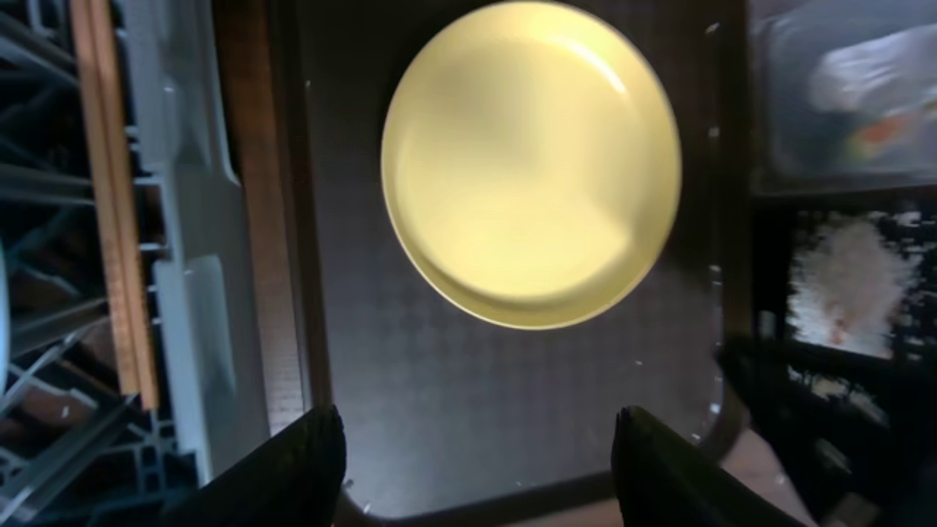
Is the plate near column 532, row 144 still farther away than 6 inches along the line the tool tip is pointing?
Yes
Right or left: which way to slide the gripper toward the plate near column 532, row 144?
Right
